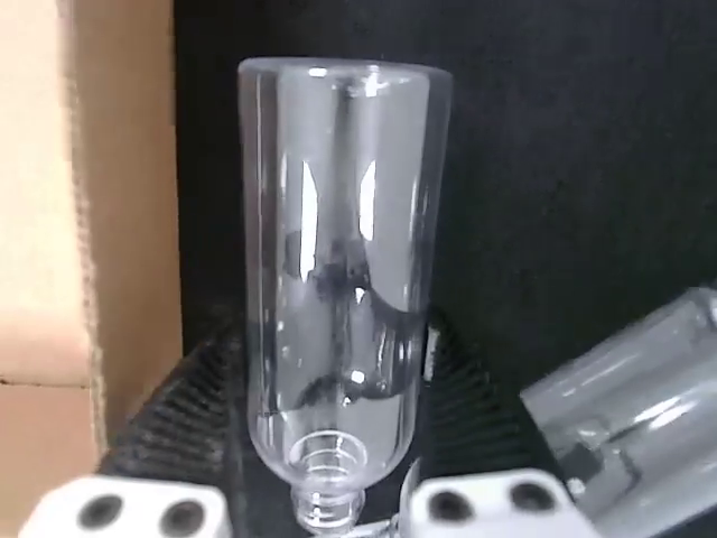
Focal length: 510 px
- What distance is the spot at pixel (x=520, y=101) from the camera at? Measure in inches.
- approximately 4.8in
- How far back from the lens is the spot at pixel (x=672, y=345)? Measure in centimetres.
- approximately 13.4cm
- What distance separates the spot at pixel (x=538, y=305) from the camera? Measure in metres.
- approximately 0.137m
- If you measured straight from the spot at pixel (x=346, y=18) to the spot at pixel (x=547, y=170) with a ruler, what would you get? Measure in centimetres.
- approximately 6.1cm
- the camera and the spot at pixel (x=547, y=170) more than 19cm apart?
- no
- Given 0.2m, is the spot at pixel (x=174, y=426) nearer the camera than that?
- yes
